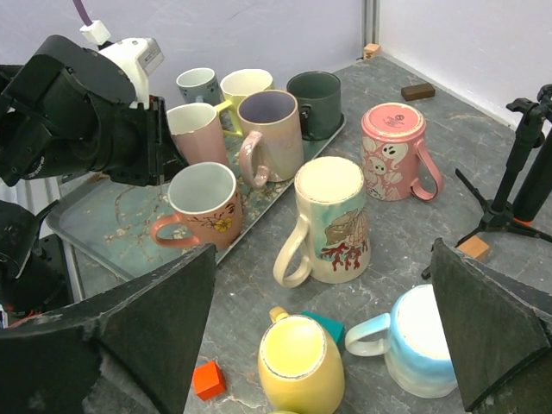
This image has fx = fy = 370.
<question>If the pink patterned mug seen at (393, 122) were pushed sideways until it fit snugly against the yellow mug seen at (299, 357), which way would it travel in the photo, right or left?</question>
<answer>Left</answer>
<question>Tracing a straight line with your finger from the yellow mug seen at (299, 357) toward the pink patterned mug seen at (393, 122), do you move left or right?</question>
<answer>Right</answer>
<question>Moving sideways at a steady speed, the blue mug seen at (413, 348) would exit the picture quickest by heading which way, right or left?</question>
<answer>Right</answer>
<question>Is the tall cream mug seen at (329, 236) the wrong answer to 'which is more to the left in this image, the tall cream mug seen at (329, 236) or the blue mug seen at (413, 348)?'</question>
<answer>No</answer>
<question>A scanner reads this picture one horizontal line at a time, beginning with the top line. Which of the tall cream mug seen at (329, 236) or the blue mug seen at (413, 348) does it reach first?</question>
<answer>The tall cream mug</answer>
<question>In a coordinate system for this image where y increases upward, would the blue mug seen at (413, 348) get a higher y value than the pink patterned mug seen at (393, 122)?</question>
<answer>No</answer>
